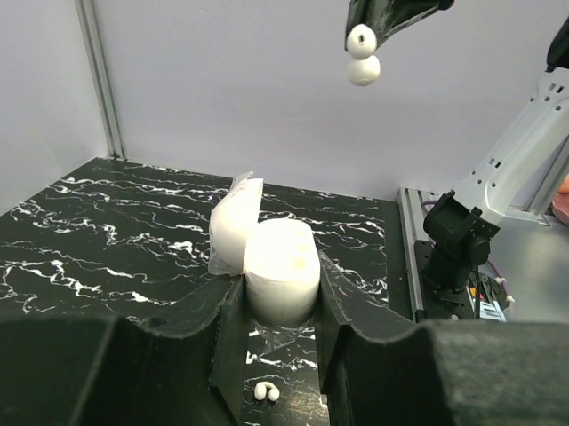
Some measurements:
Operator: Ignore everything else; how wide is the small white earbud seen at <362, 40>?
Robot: 1.4 centimetres.
